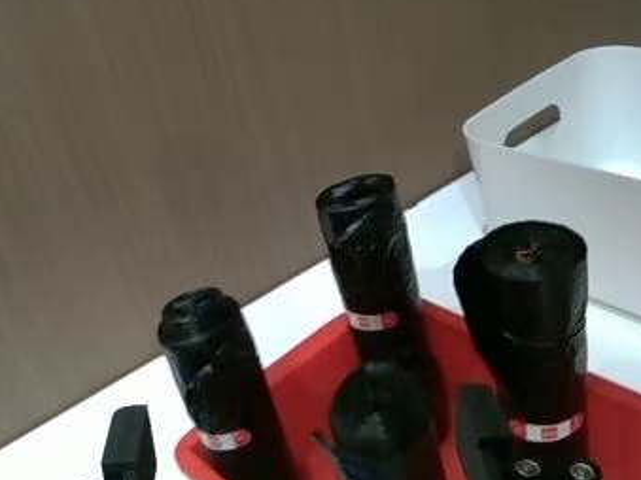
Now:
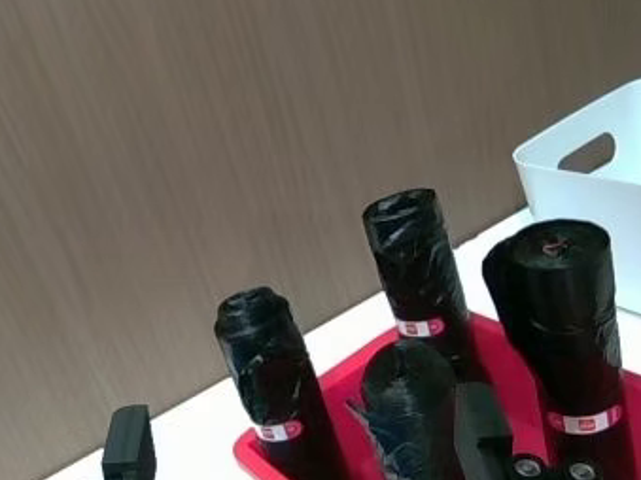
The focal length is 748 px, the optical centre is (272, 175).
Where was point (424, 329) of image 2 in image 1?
[378, 323]
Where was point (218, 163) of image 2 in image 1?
[152, 132]
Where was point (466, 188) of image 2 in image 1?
[409, 156]
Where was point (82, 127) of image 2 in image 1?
[0, 93]
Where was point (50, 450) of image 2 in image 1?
out of view
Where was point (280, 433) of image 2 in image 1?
[229, 442]
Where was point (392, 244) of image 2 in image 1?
[349, 238]
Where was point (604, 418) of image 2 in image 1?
[566, 426]
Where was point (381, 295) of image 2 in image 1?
[319, 267]
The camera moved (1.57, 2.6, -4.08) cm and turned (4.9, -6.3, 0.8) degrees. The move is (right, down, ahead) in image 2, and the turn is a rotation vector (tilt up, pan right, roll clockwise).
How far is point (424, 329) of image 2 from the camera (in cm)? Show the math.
Same point in image 1: (378, 323)
Lens distortion: small
With the camera's turn undone = (378, 323) rotated by (-4.9, 6.3, -0.8) degrees = (469, 393)
Parallax in y = 393 - 329 = 64 px
Pixels from centre = 393 - 175 = 218 px
Depth = (focal length · move down - pixels from centre · move ahead) / parallax = (748 · 2.6 - 218 · (-4.08)) / 64 = (1944.8 - (-889.44)) / 64 = 2834.24 / 64 = 44.3 cm
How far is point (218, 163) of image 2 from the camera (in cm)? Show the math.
Same point in image 1: (152, 132)
Lens distortion: small
With the camera's turn undone = (152, 132) rotated by (-4.9, 6.3, -0.8) degrees = (235, 197)
Parallax in y = 197 - 163 = 34 px
Pixels from centre = 197 - 175 = 22 px
Depth = (focal length · move down - pixels from centre · move ahead) / parallax = (748 · 2.6 - 22 · (-4.08)) / 34 = (1944.8 - (-89.76)) / 34 = 2034.56 / 34 = 59.8 cm
